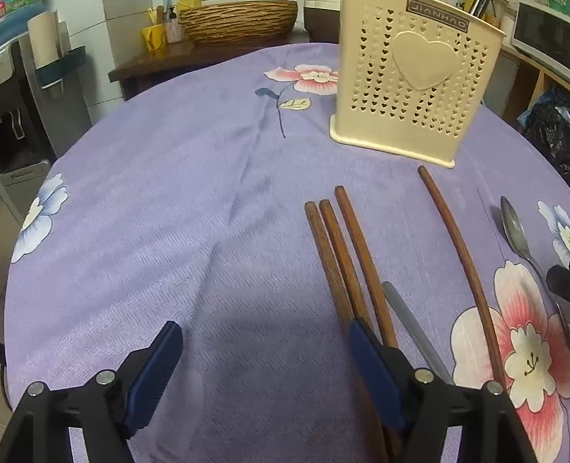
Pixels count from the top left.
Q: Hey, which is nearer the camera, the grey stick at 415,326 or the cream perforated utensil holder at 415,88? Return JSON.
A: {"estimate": "grey stick"}
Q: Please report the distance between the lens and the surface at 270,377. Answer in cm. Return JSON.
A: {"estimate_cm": 10.8}
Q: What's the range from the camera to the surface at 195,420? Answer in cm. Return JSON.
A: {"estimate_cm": 9.1}
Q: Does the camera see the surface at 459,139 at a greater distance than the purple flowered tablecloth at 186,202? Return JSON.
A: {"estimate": true}
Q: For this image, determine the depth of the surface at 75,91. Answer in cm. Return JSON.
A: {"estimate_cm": 60.4}
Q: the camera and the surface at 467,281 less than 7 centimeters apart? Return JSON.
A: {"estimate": false}
